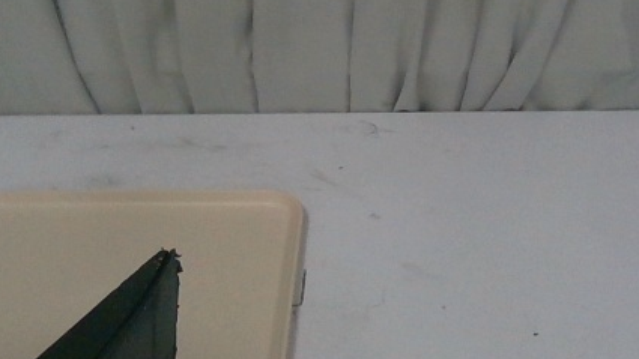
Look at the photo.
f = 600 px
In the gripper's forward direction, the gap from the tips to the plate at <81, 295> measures 24.3 centimeters.
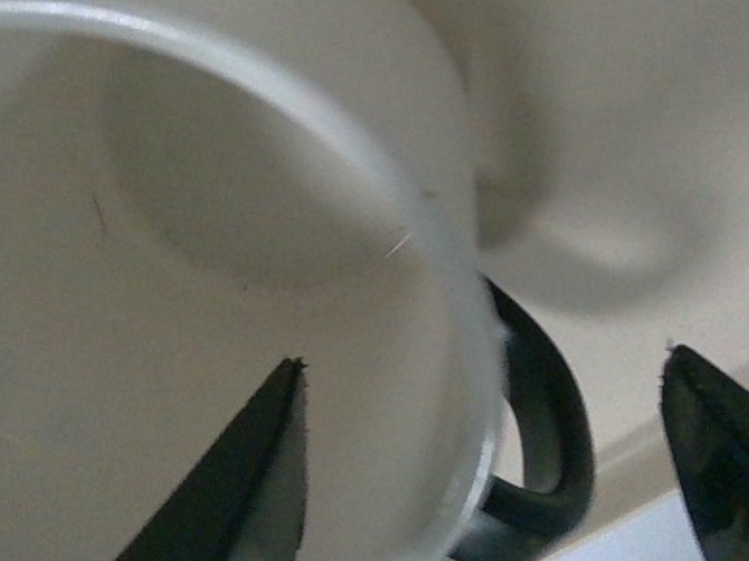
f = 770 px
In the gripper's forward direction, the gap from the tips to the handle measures 1.2 centimeters.
